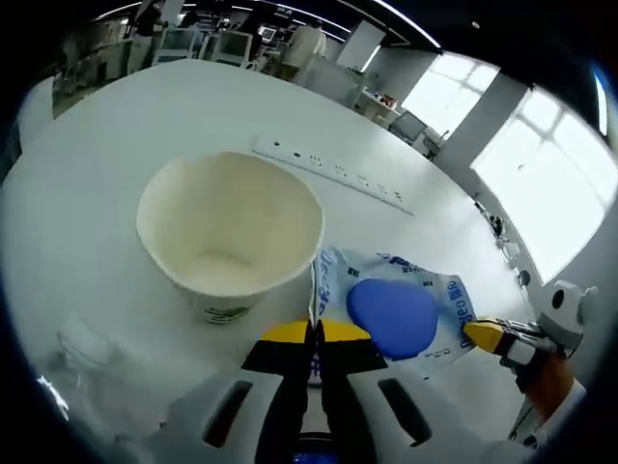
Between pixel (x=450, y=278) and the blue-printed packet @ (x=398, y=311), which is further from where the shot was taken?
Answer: Pixel (x=450, y=278).
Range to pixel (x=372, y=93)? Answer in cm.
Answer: 287.3 cm.
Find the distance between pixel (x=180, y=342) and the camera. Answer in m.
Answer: 0.087 m.
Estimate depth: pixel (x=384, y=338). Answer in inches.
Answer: 5.3 in.
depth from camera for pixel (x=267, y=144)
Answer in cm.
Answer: 25.9 cm.
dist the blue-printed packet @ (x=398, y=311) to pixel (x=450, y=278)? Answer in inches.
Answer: 4.0 in.
